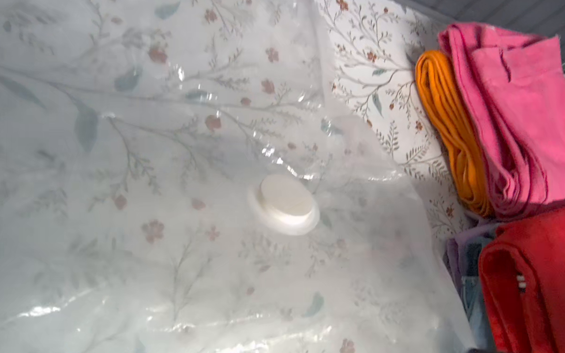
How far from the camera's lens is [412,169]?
38.4 centimetres

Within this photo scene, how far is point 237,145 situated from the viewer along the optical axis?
0.302m

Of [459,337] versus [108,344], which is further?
[459,337]

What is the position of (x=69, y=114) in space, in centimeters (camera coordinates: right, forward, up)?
(-16.2, 25.5, 4.4)

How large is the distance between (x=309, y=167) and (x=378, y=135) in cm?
11.0

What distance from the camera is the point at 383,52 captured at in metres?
0.430

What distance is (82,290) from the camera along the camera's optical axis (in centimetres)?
22.3

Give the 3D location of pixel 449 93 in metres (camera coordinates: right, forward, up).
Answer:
(0.216, 0.395, 0.099)

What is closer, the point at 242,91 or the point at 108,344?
the point at 108,344

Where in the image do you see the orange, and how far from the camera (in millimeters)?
(448, 131), 399 millimeters

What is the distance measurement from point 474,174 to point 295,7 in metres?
0.293

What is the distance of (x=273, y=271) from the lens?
277 mm

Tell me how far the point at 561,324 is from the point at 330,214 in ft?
0.739

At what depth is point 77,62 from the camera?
270mm

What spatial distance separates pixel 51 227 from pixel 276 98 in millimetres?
218

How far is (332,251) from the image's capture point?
12.00 inches

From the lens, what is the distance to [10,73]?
0.249 metres

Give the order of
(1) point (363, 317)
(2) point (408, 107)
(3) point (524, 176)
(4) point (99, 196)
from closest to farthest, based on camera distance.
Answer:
(4) point (99, 196) < (1) point (363, 317) < (3) point (524, 176) < (2) point (408, 107)
